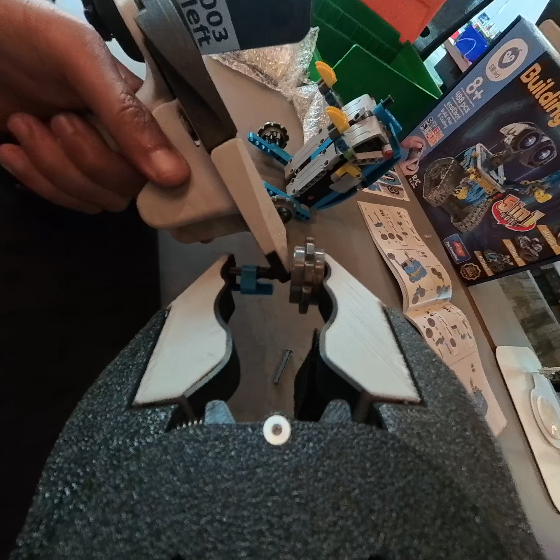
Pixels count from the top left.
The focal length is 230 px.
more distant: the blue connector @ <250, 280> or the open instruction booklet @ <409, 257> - the open instruction booklet
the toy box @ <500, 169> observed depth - 36.7 cm
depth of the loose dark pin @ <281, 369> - 20.3 cm
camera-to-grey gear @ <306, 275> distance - 11.0 cm
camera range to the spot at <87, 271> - 15.0 cm
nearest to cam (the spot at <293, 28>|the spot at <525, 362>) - the spot at <293, 28>
